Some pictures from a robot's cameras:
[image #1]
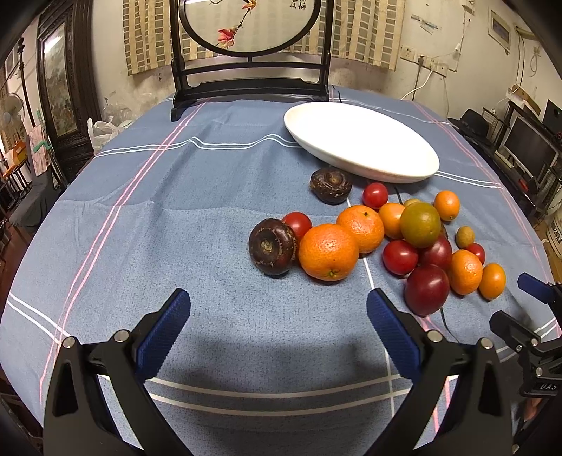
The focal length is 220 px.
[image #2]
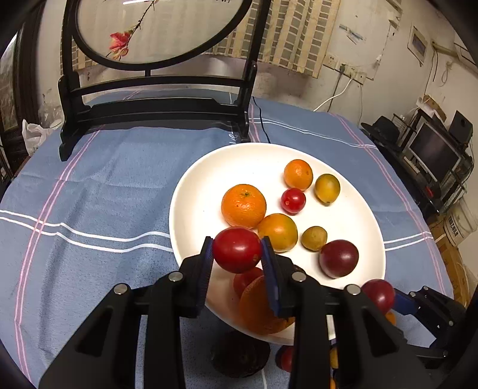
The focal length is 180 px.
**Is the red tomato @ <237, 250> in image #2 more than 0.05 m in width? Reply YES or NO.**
NO

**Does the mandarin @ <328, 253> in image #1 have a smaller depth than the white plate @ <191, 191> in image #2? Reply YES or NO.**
YES

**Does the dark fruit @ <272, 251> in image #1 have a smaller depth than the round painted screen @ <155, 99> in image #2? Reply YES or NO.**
YES

